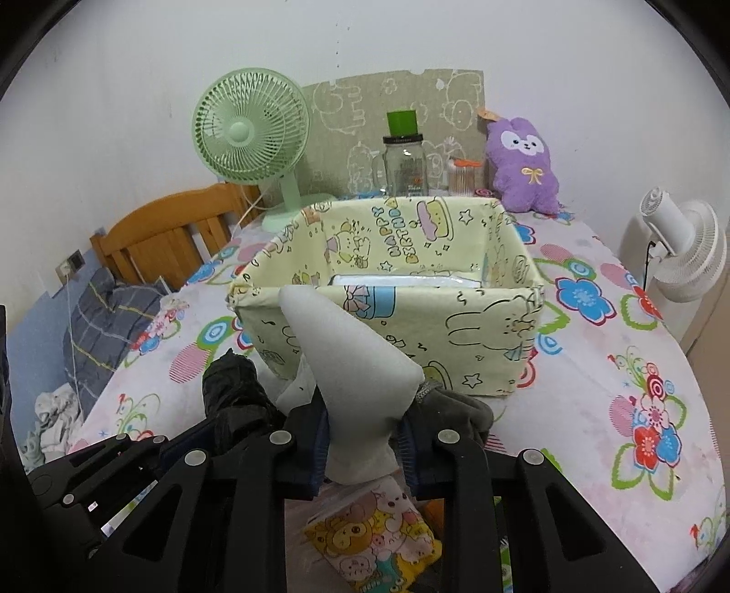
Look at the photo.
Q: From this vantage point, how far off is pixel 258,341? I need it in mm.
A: 192 millimetres
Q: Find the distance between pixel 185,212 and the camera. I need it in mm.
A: 670 millimetres
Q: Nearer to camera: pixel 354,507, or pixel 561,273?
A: pixel 354,507
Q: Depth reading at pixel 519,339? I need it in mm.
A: 142 millimetres
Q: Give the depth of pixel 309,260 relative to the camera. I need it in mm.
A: 271 millimetres
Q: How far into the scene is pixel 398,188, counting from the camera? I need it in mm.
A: 458 millimetres
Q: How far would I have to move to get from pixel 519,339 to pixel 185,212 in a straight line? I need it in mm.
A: 864 millimetres
